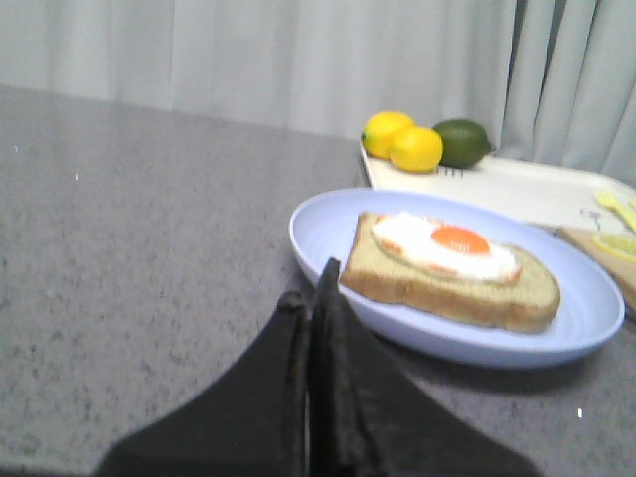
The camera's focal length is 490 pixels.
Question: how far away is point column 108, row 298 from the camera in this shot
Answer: 0.284 m

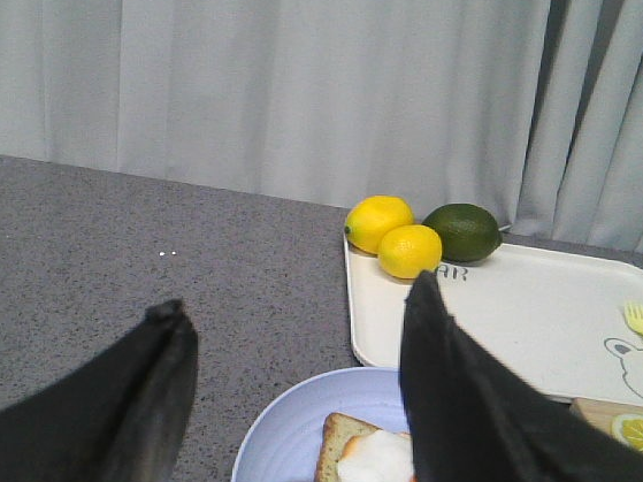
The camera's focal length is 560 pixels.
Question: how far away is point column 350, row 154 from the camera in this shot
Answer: 0.728 m

